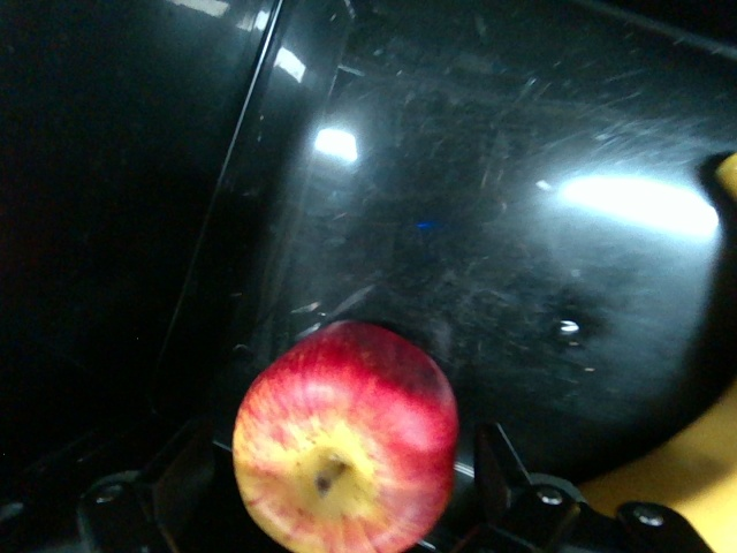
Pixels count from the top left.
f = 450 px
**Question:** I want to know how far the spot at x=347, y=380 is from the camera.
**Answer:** 12.4cm

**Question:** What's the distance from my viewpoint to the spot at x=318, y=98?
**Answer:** 17.3cm

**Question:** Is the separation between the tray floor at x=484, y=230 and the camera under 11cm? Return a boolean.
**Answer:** false

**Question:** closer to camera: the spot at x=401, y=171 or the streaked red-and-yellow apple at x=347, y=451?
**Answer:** the streaked red-and-yellow apple at x=347, y=451

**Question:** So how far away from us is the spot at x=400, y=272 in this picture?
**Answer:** 17.8cm

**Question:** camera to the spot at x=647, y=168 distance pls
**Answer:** 15.8cm

